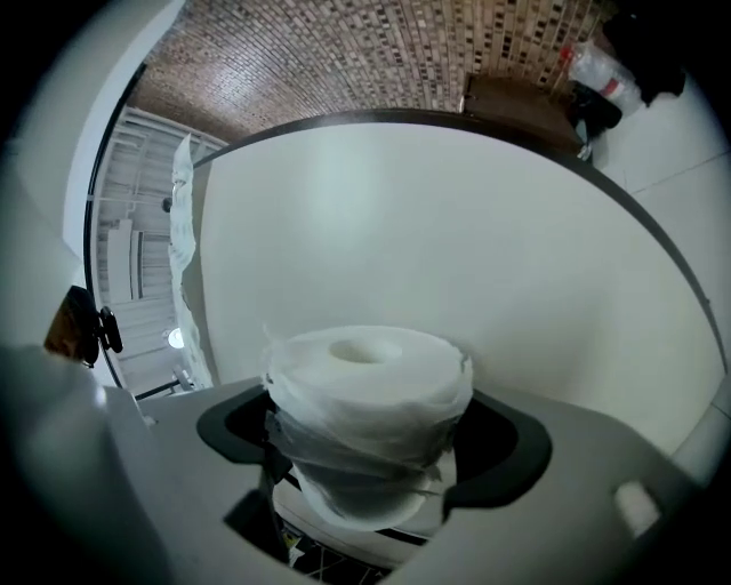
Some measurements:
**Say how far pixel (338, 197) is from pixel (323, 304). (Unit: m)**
0.099 m

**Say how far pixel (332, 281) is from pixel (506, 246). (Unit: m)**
0.137 m

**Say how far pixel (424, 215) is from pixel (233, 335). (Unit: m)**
0.348 m

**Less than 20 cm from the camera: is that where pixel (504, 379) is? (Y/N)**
Y

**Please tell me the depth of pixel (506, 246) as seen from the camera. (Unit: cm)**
9.1 cm

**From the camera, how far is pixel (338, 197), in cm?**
13.5 cm

